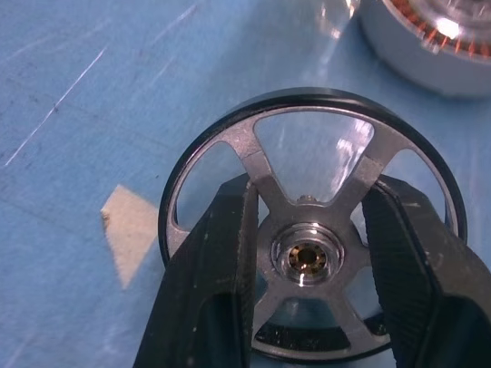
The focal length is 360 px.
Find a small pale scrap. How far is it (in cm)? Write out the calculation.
Position in the image: (128, 222)
Opposite edges: (103, 225), (147, 251)
Size in the image = √((147 - 103)² + (251 - 225)²) = 51 px
Physical size ≈ 1.9 cm
Distance from the camera = focal length · physical size / size in the image = 360 · 1.9 / 51 = 13.4 cm
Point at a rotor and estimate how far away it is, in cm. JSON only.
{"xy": [275, 193], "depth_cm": 9.0}
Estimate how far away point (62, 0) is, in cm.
17.3
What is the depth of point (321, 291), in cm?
9.3
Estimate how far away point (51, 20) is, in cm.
16.8
